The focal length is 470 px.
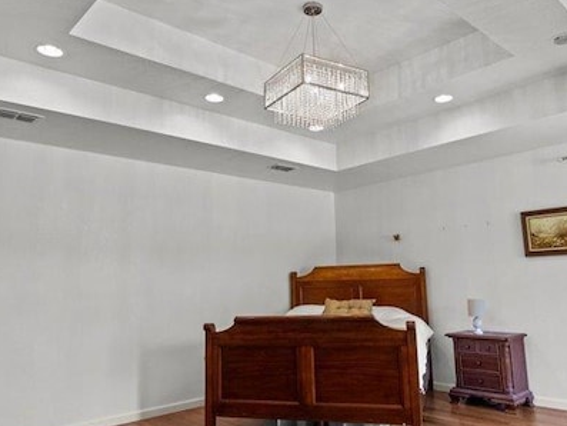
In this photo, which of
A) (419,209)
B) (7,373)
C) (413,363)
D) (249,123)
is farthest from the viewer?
(419,209)

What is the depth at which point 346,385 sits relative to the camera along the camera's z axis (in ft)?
11.2

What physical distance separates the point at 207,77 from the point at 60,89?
3.49 feet

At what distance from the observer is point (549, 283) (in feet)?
14.4

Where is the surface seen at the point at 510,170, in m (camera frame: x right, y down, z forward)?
(2.35, -0.44, 4.74)

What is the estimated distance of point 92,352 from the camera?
4.33m

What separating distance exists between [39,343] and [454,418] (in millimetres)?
3577

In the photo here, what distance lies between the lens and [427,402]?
460 cm

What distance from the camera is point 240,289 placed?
546 centimetres

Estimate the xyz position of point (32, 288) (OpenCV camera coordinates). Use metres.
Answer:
(-2.09, 0.63, 4.09)

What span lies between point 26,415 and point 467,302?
408 cm

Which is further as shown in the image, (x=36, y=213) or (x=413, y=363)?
(x=36, y=213)

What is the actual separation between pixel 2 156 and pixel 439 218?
14.2ft

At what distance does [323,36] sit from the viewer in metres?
3.48

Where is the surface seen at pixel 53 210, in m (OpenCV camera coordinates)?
(-2.00, -0.02, 4.27)

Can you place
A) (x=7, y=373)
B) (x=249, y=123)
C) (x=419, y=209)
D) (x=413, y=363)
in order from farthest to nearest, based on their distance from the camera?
(x=419, y=209)
(x=249, y=123)
(x=7, y=373)
(x=413, y=363)

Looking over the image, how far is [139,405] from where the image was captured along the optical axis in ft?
14.9

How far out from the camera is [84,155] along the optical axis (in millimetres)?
4490

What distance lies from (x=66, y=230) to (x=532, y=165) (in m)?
4.46

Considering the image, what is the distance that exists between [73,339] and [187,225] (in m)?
1.54

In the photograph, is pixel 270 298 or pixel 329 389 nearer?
pixel 329 389

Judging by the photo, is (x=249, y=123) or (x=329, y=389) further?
(x=249, y=123)

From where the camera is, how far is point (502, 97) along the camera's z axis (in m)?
3.99
